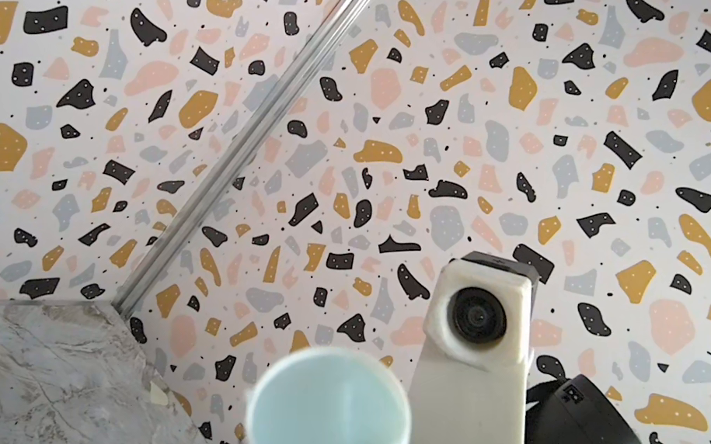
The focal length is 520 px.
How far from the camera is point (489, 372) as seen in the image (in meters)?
0.20

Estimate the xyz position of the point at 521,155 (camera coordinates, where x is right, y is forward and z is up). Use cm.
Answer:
(23.6, 75.9, 9.0)

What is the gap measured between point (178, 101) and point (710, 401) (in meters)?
0.76

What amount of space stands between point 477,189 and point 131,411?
0.55 meters

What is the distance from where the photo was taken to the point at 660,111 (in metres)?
0.73

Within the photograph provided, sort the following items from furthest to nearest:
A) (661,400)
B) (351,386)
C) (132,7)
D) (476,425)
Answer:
(661,400)
(132,7)
(476,425)
(351,386)

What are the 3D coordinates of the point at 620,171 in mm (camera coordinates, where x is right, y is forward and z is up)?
(361, 727, 65)

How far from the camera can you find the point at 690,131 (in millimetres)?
714

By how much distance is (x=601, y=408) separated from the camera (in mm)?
253

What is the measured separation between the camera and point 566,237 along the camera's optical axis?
0.73 metres

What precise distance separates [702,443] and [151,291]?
807 millimetres

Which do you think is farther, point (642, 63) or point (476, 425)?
point (642, 63)

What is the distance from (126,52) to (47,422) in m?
0.39

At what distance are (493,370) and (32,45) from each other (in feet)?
1.74

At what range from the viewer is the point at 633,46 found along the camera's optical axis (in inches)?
29.25

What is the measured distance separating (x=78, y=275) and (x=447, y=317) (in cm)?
72.0

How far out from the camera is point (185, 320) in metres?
0.86

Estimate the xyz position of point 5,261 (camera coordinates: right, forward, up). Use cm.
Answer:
(-44.6, 65.0, -4.6)

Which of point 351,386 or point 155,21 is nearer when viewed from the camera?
point 351,386

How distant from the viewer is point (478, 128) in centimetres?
77.9

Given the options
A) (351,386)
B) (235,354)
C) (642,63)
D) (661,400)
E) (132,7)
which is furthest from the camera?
(235,354)

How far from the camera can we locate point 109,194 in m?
0.71

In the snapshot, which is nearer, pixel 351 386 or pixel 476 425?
pixel 351 386
